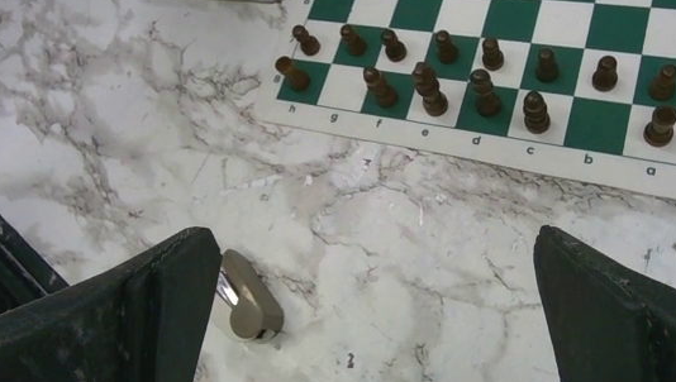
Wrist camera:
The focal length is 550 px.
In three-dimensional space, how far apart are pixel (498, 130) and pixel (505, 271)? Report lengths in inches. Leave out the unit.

3.8

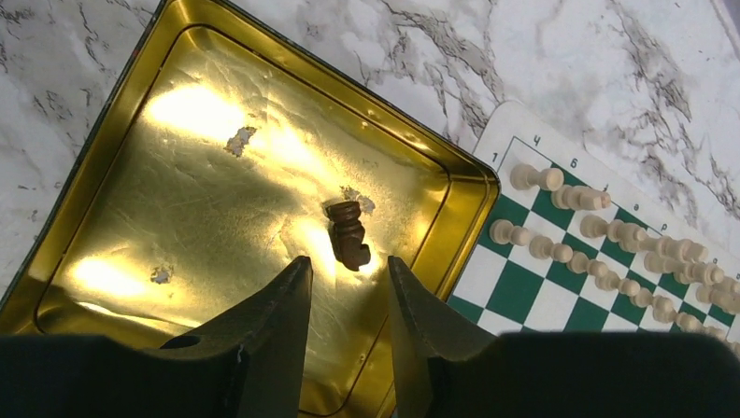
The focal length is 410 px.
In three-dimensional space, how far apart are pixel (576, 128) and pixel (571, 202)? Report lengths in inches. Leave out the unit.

2.3

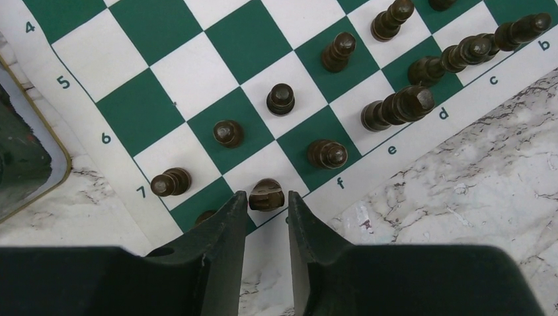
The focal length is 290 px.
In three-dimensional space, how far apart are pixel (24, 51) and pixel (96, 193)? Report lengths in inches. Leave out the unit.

3.4

